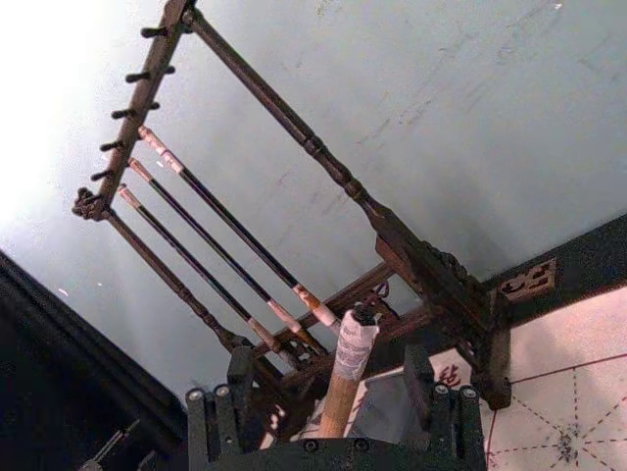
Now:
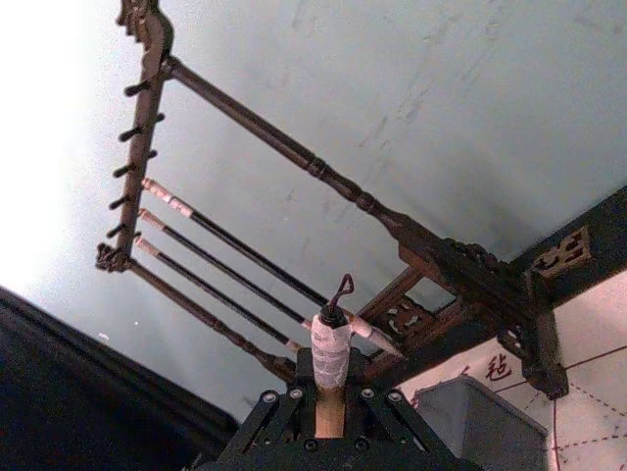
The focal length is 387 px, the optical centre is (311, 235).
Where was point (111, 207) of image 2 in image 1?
[102, 149]
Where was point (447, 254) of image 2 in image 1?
[421, 254]
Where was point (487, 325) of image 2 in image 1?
[446, 327]
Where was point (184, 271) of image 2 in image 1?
[161, 229]
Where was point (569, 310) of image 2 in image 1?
[525, 331]
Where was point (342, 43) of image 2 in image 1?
[361, 38]
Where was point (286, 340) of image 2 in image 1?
[248, 317]
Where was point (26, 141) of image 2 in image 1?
[25, 73]
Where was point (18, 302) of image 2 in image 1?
out of view
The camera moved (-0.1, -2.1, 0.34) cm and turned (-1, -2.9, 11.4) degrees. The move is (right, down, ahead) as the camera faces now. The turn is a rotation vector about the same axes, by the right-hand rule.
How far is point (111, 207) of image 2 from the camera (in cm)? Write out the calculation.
In image 1: (102, 149)
Lens distortion: small
Corrected for the turn = (102, 149) rotated by (1, 2.9, -11.4) degrees = (113, 184)
Shift in y = 184 - 207 = -23 px
Pixels from centre = 184 - 235 = -51 px
Depth = (focal length * move down - pixels from centre * move ahead) / shift = (387 * (-2.1) - (-51) * 0.34) / (-23) = (-812.7 - (-17.34)) / (-23) = -795.36 / (-23) = 34.6 cm
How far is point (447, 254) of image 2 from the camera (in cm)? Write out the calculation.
In image 1: (421, 254)
Lens distortion: small
Corrected for the turn = (421, 254) rotated by (1, 2.9, -11.4) degrees = (443, 223)
Shift in y = 223 - 254 = -31 px
Pixels from centre = 223 - 235 = -12 px
Depth = (focal length * move down - pixels from centre * move ahead) / shift = (387 * (-2.1) - (-12) * 0.34) / (-31) = (-812.7 - (-4.08)) / (-31) = -808.62 / (-31) = 26.1 cm
